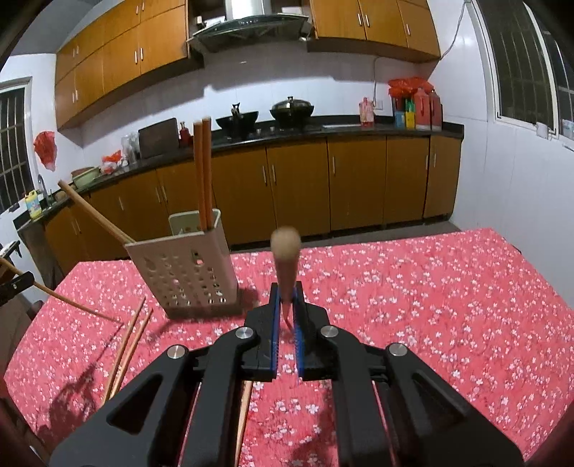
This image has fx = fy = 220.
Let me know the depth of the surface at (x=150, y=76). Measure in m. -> 1.18 m.
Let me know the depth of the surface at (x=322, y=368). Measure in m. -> 0.06 m.
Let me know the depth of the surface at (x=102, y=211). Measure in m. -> 1.36 m.
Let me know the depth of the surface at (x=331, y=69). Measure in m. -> 1.49 m.
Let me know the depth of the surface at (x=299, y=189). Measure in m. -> 1.41 m.
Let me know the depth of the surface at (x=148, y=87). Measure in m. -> 1.40 m.
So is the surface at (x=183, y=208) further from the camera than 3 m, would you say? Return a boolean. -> False
